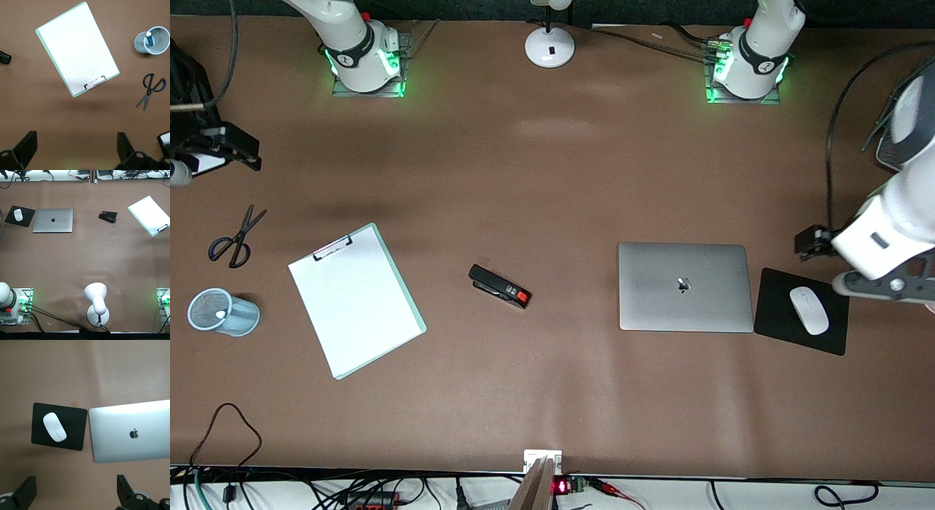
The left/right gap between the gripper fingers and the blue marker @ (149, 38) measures 0.221 metres to the right.
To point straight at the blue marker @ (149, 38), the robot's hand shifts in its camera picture up.
